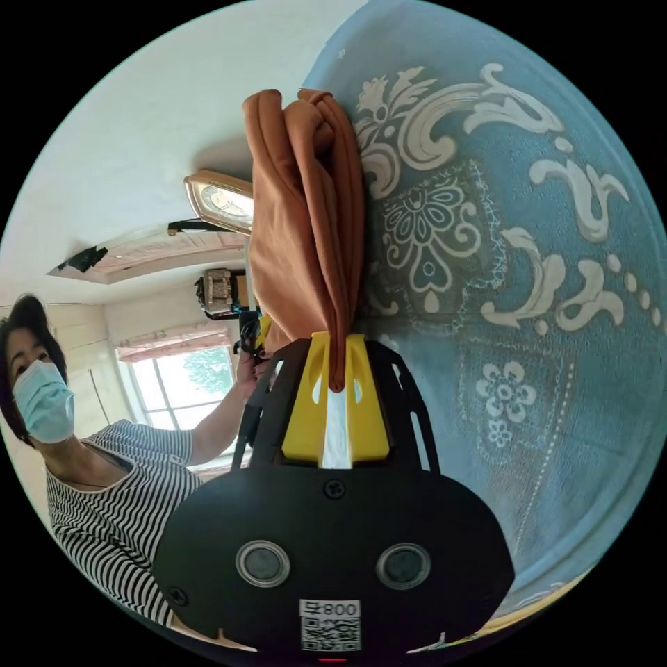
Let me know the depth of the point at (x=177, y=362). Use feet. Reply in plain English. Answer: 12.5 feet, roughly.
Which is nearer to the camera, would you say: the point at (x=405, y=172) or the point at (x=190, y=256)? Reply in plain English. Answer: The point at (x=405, y=172) is the nearer one.
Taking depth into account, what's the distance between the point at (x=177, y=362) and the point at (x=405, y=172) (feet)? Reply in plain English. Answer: The distance is about 17.8 feet.
